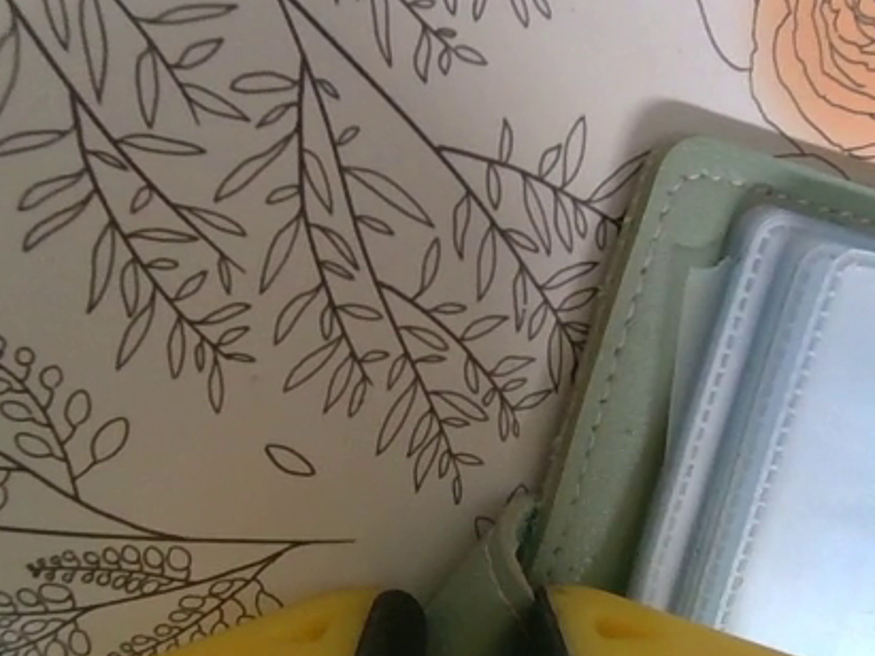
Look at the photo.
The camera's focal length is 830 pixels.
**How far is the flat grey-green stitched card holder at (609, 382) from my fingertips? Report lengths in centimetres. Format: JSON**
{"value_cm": 3.2}

